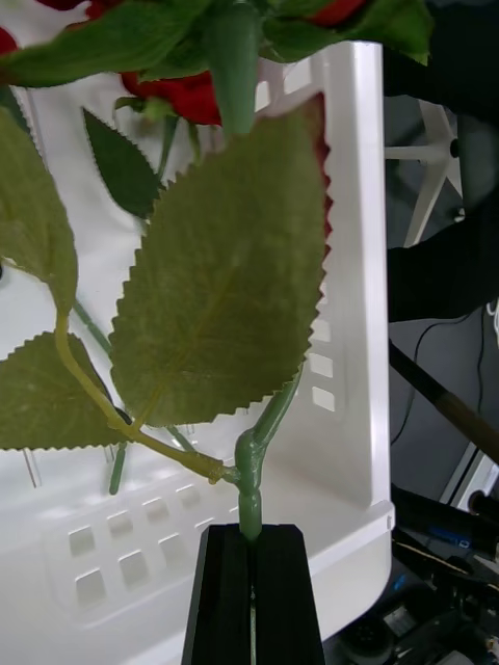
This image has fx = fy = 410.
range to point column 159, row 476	30.0 centimeters
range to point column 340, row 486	28.1 centimeters
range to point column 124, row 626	21.2 centimeters
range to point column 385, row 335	23.8 centimeters
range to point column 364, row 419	25.1 centimeters
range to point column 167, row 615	21.6 centimeters
